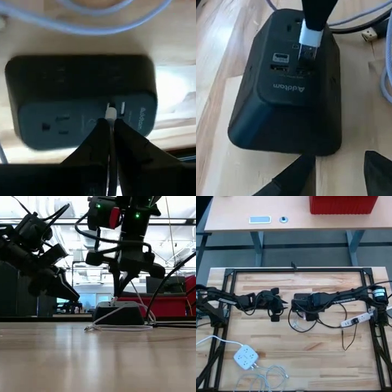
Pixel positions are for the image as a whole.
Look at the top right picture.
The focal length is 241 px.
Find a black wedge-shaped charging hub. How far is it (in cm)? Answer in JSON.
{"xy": [288, 87], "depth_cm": 16.1}
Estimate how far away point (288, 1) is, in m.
0.35
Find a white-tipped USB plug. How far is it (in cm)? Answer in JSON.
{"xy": [310, 41], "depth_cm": 16.6}
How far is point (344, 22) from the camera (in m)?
0.28
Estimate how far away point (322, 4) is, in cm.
14.9
